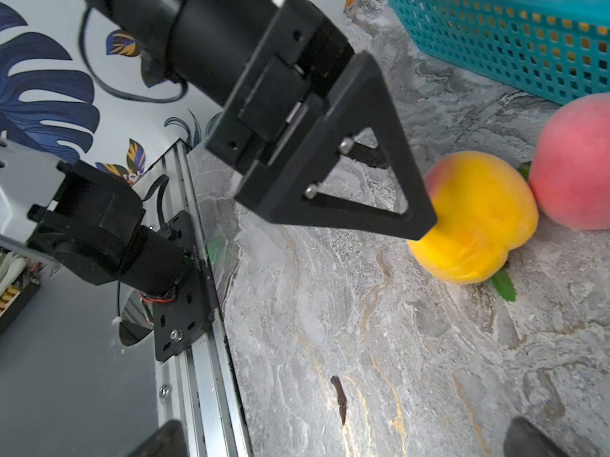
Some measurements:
Prompt: To drag the teal basket at (561, 45) away from the centre of the photo, which way should it be pulled, left or right?
Response: right

Prompt: Which side should I shove the teal basket at (561, 45) from, left or right, so it slides out of the frame across the more distant side edge?
Response: right

Prompt: Would shifting the gripper to the right, as the camera sees it, shrink its sideways misalignment with the green leaf at (503, 284)?
Response: yes

